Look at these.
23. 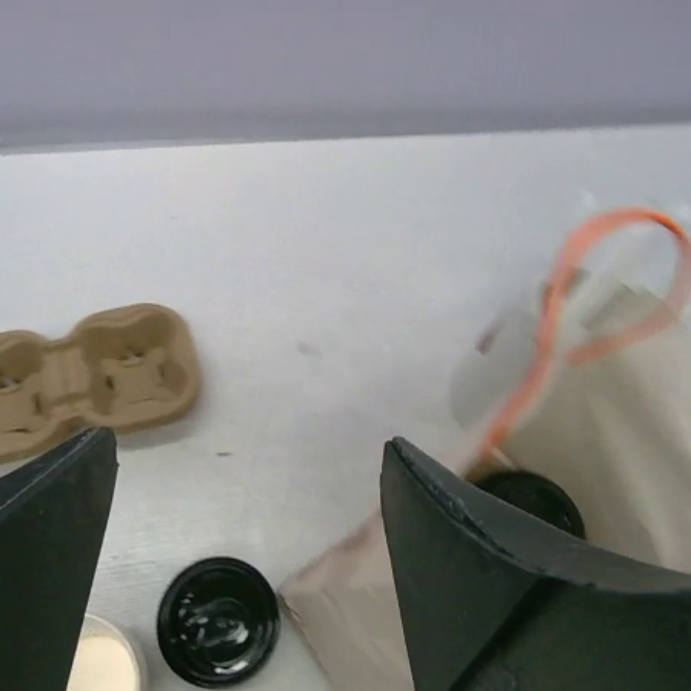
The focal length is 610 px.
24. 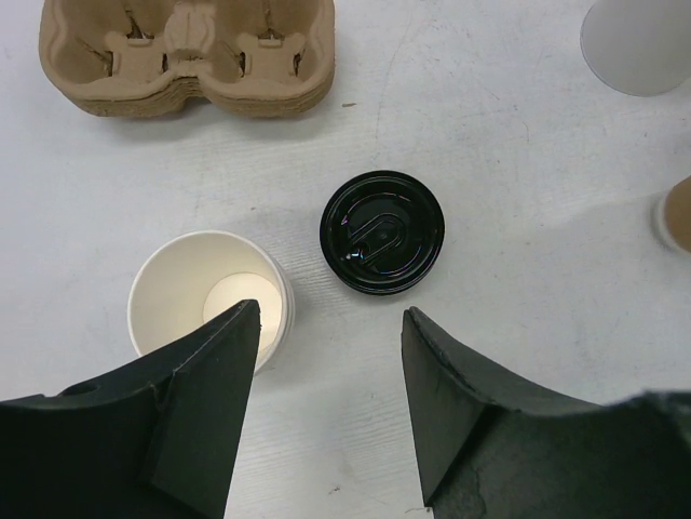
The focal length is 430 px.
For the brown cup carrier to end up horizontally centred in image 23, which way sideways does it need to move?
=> right
